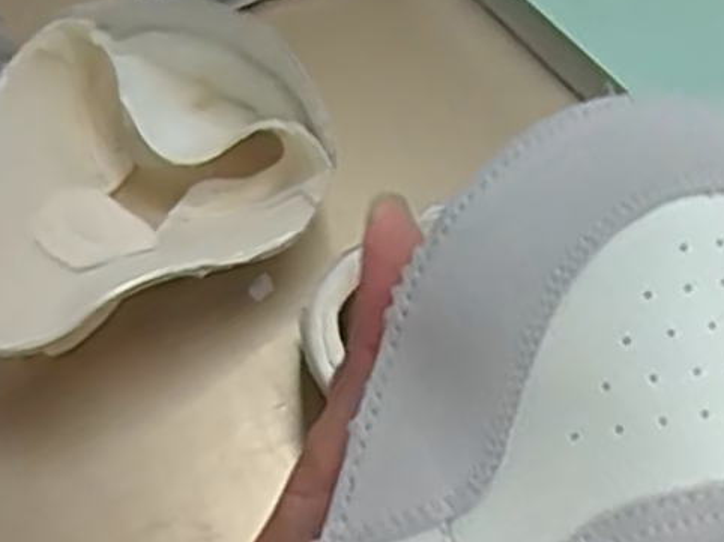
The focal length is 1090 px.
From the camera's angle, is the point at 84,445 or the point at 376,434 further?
the point at 84,445

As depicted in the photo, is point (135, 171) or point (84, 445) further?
point (135, 171)

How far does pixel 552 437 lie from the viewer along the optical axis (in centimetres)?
20.4

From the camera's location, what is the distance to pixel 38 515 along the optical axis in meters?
0.537

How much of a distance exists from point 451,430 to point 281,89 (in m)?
0.469

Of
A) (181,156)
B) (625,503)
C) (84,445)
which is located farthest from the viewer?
(181,156)

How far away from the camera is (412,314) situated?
8.35 inches

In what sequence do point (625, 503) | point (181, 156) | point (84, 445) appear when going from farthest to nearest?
point (181, 156)
point (84, 445)
point (625, 503)

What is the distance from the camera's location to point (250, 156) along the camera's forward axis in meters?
0.640

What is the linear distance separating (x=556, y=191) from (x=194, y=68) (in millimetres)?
471

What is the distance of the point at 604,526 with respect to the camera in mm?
201

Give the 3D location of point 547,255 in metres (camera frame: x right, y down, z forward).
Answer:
(0.035, -0.003, 0.205)

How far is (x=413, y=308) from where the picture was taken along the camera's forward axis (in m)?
0.212

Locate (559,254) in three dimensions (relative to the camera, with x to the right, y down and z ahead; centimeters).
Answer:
(3.7, -0.3, 20.4)

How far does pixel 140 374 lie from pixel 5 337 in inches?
3.14

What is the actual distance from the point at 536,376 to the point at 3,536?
40.4 cm

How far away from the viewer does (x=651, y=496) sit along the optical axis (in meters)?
0.200

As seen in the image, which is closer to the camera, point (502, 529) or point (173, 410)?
point (502, 529)

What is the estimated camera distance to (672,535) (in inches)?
7.84

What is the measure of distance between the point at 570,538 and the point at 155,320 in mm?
410

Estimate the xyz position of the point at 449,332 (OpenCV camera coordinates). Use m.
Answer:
(0.017, 0.012, 0.210)

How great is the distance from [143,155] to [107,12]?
9.1 centimetres

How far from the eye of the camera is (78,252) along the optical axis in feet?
1.864
